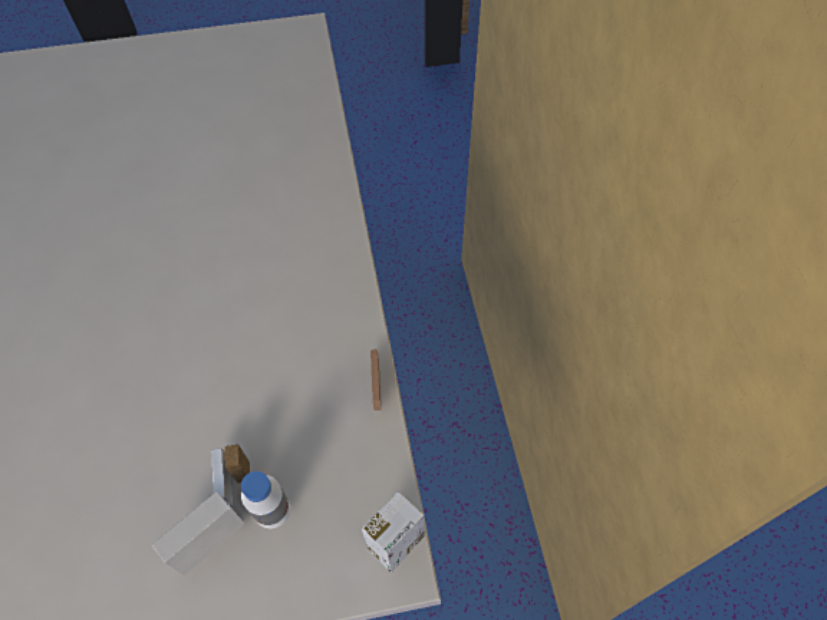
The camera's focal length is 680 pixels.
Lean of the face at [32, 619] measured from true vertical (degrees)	90
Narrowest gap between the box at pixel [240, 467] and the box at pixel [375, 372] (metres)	0.16
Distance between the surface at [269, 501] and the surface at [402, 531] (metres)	0.15
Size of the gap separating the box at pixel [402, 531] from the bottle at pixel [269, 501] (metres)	0.10
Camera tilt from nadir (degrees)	33
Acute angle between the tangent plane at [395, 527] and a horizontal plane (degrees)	0
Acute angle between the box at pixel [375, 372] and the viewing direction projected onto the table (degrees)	3
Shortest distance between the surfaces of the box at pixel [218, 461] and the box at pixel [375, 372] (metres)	0.19
